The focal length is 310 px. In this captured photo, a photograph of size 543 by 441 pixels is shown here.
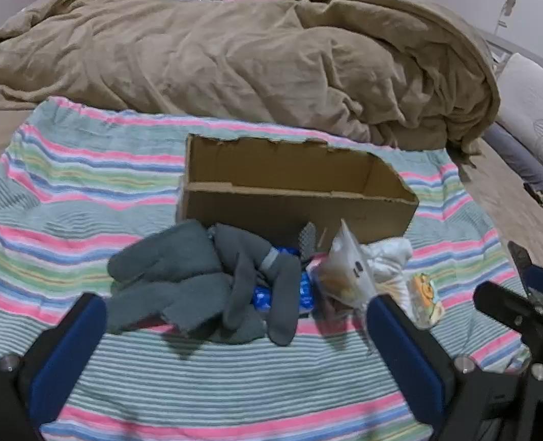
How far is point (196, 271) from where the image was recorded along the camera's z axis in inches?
9.74

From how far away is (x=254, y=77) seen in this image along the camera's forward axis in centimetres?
50.2

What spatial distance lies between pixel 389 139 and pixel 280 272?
0.466 meters

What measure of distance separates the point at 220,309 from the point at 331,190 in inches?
10.26

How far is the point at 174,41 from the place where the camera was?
1.744 feet

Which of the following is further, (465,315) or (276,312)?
(465,315)

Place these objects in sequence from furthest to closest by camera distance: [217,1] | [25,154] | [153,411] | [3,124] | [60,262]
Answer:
[217,1] → [3,124] → [25,154] → [60,262] → [153,411]

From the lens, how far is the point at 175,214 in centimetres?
33.7

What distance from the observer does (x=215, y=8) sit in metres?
0.632

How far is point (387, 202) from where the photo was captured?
0.310 metres

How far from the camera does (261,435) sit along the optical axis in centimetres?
21.2

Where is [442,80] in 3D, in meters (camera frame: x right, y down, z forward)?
(0.361, -0.281, 0.527)

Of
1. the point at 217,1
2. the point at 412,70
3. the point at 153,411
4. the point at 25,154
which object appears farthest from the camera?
the point at 217,1

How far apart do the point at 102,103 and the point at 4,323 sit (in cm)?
42.4

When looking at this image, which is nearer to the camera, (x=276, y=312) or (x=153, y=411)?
(x=153, y=411)

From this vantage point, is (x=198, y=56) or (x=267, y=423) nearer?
(x=267, y=423)

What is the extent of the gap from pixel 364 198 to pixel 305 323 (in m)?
0.132

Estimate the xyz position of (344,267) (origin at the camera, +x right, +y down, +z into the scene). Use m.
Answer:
(0.061, 0.040, 0.256)

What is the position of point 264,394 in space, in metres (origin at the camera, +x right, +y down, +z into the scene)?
(-0.002, 0.145, 0.230)

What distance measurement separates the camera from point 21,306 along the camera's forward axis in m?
0.214

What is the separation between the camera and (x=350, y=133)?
573 mm

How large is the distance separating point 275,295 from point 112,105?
17.76 inches

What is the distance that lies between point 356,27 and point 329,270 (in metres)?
0.544
